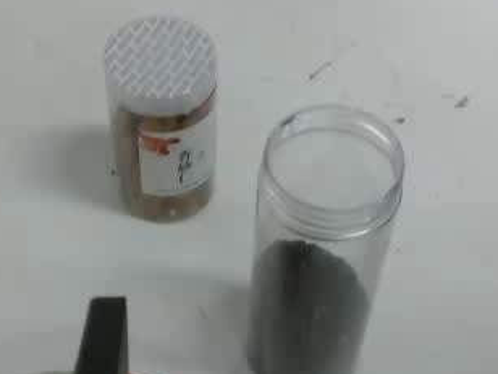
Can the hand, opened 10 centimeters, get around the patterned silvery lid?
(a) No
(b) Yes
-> (b) Yes
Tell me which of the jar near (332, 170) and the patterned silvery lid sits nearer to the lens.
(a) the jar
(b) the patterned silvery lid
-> (a) the jar
